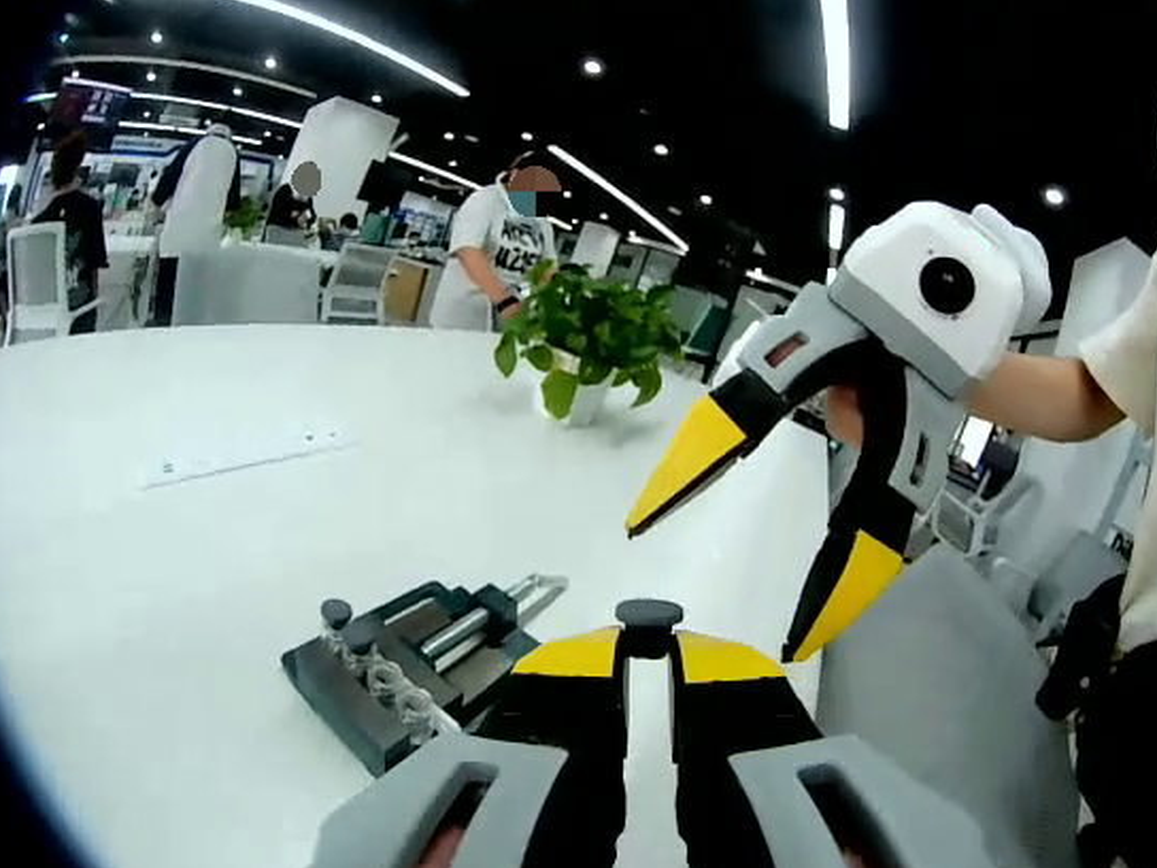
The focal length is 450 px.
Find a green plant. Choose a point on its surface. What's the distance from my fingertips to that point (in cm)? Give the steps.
Where the fingertips would meet: pixel (653, 648), depth ≈ 11.6 cm
Green plant: pixel (615, 326), depth ≈ 74.6 cm
Ahead = object depth - fingertip depth = 74.6 - 11.6 = 63.0 cm
Right of the fingertips ≈ -4.6 cm
Down from the fingertips ≈ -24.8 cm
Straight-line distance = sqrt(ahead^2 + right^2 + down^2) = sqrt(63.0^2 + (-4.6)^2 + (-24.8)^2) = 67.9 cm
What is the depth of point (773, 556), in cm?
57.2
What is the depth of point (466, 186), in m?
5.073
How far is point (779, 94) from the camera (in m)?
2.595
